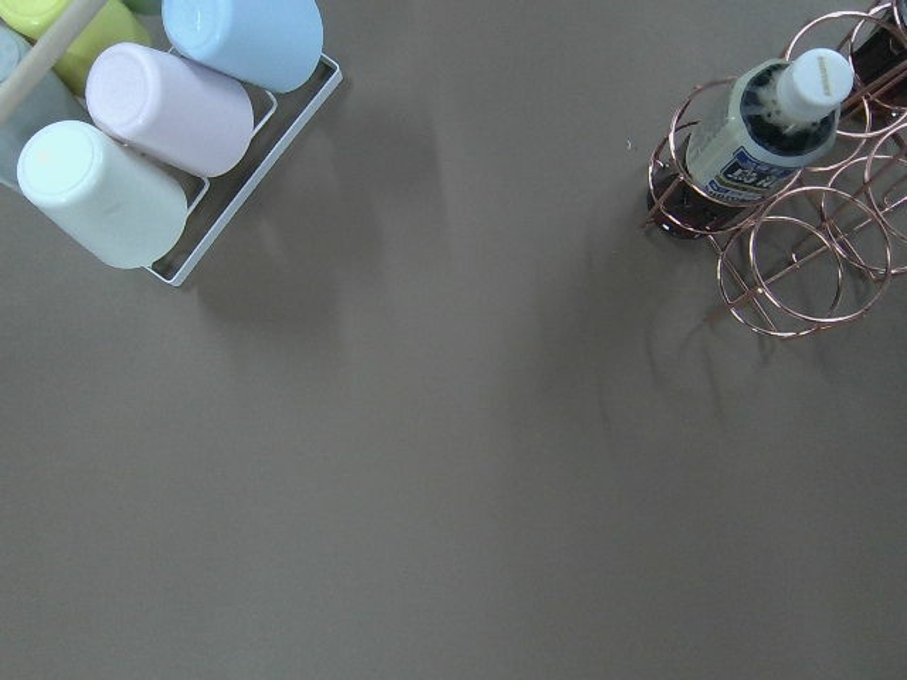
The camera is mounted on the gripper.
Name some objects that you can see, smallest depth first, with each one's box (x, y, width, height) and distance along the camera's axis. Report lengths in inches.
1. bottle with white cap: [683, 48, 170, 159], 13.7 in
2. white plastic cup: [17, 120, 170, 149], 16.0 in
3. white plastic cup: [86, 42, 168, 135], 16.4 in
4. white plastic cup: [0, 26, 88, 164], 16.9 in
5. light blue cup: [162, 0, 161, 92], 17.1 in
6. copper wire bottle rack: [642, 3, 265, 336], 20.3 in

